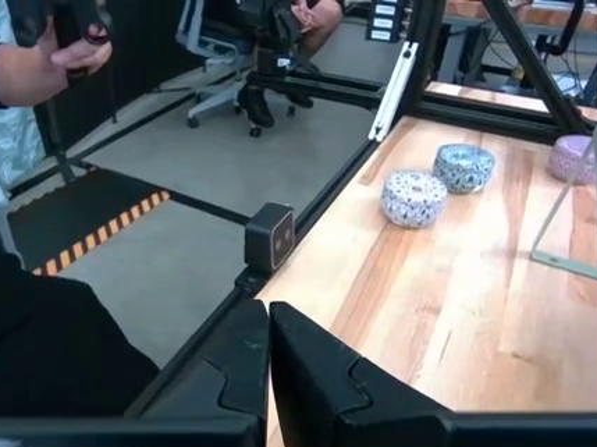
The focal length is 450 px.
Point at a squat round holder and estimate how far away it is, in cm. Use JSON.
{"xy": [412, 201], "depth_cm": 44.4}
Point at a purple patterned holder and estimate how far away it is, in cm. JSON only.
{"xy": [571, 146], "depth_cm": 53.0}
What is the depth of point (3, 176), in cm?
203.6
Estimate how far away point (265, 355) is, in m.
0.08
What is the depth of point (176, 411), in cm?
5.8
